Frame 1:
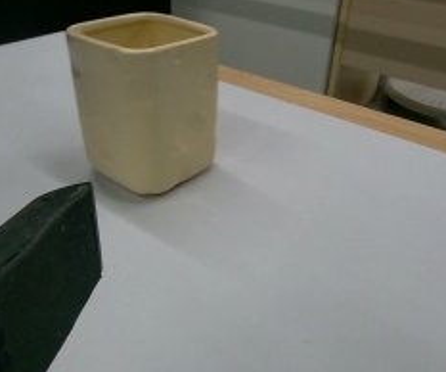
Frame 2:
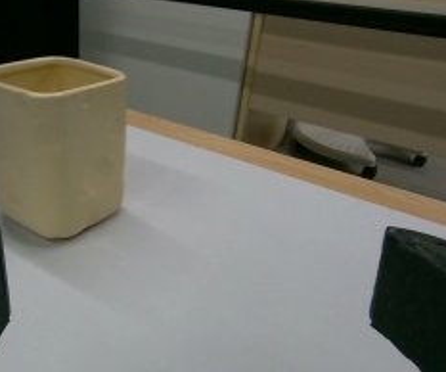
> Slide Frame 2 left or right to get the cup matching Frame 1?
right
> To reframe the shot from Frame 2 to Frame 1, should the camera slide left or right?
left
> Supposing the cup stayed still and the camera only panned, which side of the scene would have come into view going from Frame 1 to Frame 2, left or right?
right
